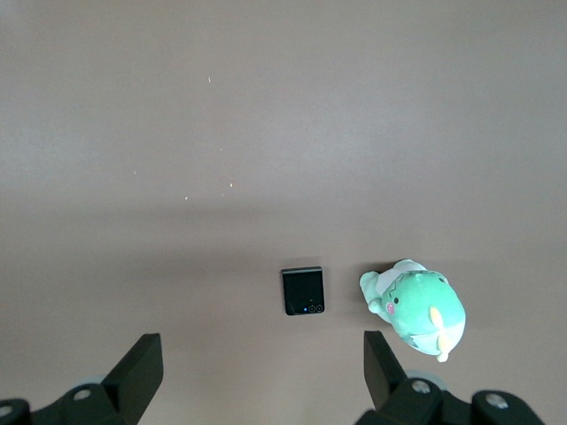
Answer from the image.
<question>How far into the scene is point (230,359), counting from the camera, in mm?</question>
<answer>637 millimeters</answer>
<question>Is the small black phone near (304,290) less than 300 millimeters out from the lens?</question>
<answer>No</answer>
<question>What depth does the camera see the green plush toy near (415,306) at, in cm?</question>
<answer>44.2 centimeters</answer>
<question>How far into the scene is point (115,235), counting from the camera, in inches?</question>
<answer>23.8 inches</answer>
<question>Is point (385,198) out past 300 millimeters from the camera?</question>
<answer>Yes</answer>
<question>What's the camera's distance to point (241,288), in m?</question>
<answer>0.620 meters</answer>
